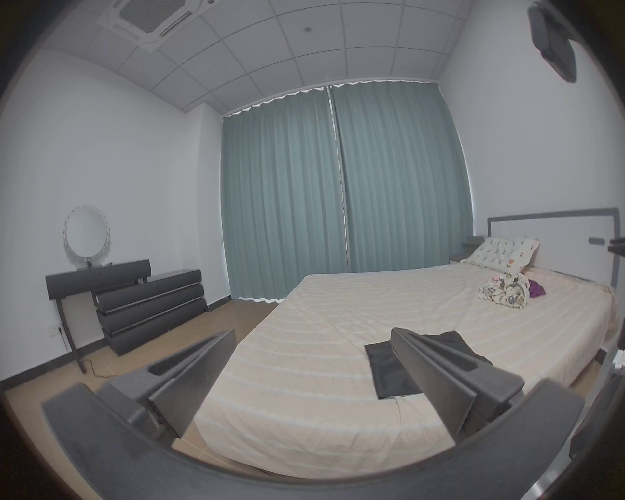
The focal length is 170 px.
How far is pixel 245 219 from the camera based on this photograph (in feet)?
7.08

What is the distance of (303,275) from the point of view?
2085mm

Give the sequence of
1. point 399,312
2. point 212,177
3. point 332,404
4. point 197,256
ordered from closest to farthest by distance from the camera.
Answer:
1. point 332,404
2. point 399,312
3. point 197,256
4. point 212,177

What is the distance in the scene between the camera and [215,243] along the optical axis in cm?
208.1

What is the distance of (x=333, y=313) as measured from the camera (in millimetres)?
782

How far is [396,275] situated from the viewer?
4.443 feet

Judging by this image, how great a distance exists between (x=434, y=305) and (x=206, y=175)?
2673mm

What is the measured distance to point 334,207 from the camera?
192.0 centimetres

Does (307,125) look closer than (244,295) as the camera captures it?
Yes

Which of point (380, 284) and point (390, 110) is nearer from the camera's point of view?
point (380, 284)

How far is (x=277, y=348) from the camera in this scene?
20.74 inches

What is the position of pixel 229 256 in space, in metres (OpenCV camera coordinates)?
(-1.169, 0.085, 2.240)

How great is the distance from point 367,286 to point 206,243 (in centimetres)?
192.5

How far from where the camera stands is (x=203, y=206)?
1894 mm

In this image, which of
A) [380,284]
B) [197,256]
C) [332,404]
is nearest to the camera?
[332,404]

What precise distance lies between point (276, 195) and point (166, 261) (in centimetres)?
156.9

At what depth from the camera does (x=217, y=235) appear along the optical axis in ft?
6.96

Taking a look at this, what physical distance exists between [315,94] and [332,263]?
91.21 inches

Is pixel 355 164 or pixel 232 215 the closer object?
pixel 355 164

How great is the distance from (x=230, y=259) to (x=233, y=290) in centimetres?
45.4

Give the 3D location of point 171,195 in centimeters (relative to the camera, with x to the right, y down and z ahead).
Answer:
(-175.4, -67.9, 167.0)

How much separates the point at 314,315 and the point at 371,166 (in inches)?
70.08

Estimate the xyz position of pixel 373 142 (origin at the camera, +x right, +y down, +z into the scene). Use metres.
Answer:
(0.744, -1.305, 1.755)
